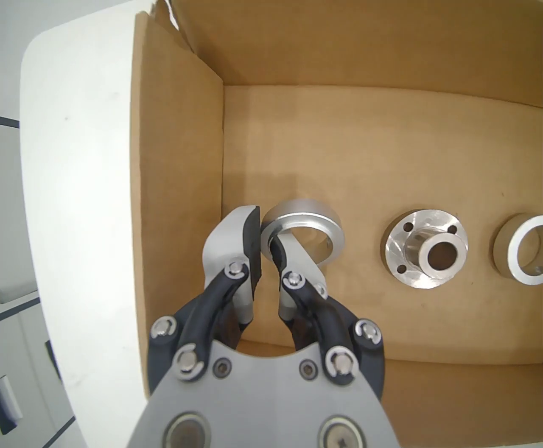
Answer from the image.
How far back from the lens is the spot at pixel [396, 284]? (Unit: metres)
0.148 m
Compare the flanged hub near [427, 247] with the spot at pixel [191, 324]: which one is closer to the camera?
The spot at pixel [191, 324]
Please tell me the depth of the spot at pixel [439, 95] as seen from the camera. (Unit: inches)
5.0 in
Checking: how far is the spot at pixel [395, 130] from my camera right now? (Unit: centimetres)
13.5 cm
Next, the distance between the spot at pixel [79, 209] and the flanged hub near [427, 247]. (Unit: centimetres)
28.3 cm
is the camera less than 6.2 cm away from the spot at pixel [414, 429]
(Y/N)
N
